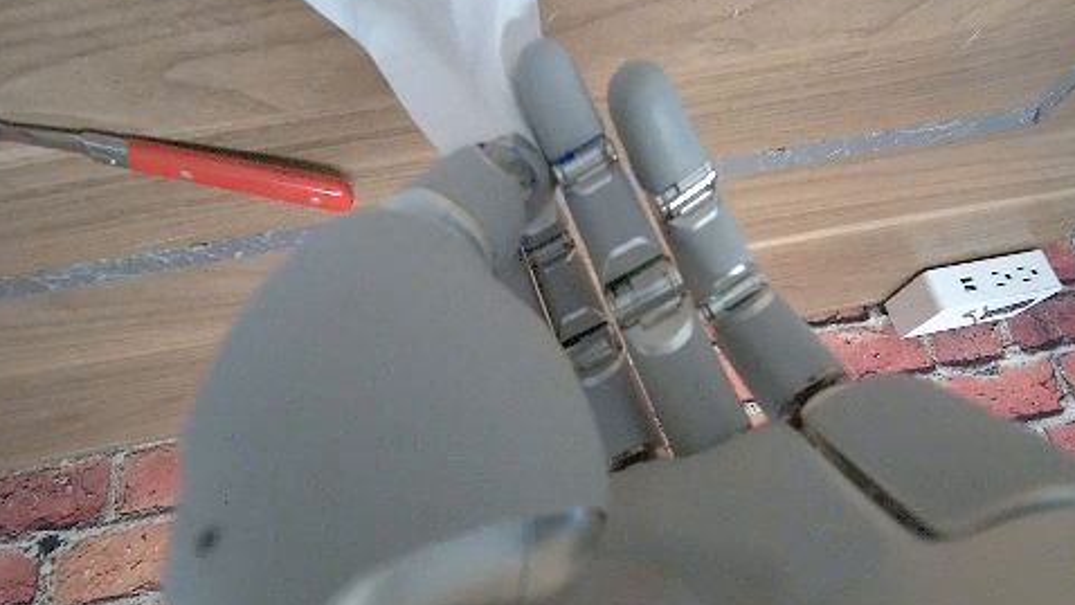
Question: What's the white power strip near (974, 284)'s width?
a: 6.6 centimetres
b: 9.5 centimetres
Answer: a

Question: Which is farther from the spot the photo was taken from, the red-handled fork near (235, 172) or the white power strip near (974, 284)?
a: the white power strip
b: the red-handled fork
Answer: a

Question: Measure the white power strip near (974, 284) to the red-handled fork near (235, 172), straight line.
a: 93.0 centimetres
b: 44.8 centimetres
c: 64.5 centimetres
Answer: c

